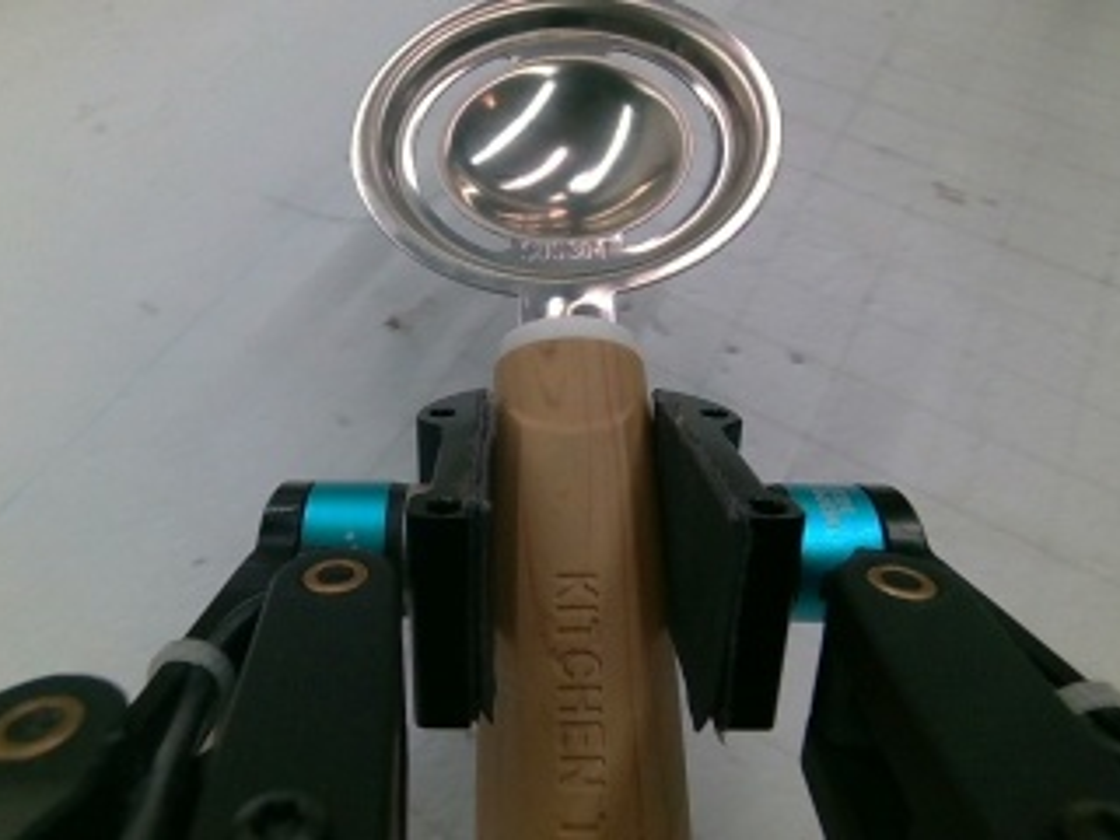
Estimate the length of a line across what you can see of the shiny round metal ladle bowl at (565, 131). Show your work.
Actual span: about 6.6 cm
Opposite edges: (355, 159), (775, 159)
Span in the image = 775 - 355 = 420 px
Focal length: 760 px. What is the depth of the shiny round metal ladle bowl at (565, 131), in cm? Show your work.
Depth = focal length * actual span / span in the image = 760 * 6.6 / 420 = 11.9 cm
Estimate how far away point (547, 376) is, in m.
0.089
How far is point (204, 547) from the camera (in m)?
0.142
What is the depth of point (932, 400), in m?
0.160
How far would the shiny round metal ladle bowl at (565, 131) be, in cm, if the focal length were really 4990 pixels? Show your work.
Depth = focal length * actual span / span in the image = 4990 * 6.6 / 420 = 78.4 cm
